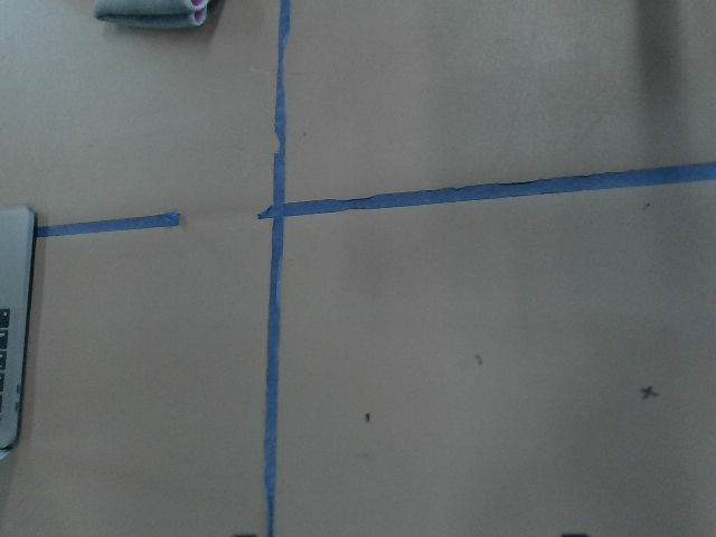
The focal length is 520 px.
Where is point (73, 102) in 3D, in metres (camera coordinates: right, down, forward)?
(-0.265, -0.153, 0.479)

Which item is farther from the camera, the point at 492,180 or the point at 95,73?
the point at 95,73

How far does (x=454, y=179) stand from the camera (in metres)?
0.344

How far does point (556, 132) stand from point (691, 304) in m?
0.128

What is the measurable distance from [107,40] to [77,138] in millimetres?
95

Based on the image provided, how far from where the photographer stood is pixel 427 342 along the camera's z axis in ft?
1.098

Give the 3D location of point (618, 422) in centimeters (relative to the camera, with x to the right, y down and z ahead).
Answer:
(14.6, 8.8, 29.2)

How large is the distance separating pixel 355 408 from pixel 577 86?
0.827ft

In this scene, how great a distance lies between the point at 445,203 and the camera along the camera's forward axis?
34.4 centimetres

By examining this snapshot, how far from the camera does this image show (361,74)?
0.380 m

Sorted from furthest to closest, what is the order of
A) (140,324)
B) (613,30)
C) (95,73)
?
(95,73)
(140,324)
(613,30)

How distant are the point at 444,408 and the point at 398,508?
0.227 feet

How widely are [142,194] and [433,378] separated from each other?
0.933 ft

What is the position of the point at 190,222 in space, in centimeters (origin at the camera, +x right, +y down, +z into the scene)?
(-13.5, -3.6, 41.3)

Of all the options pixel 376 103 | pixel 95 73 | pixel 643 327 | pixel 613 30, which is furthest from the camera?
pixel 95 73

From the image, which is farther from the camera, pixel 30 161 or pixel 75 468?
pixel 30 161

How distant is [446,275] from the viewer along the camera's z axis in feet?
1.105

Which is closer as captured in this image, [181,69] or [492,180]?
[492,180]

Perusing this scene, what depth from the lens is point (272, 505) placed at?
35.5cm

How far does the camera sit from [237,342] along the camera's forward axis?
382mm

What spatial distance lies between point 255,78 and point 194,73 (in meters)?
0.062

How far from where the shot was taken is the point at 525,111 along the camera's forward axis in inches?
13.18

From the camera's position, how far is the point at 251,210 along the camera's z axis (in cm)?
39.5
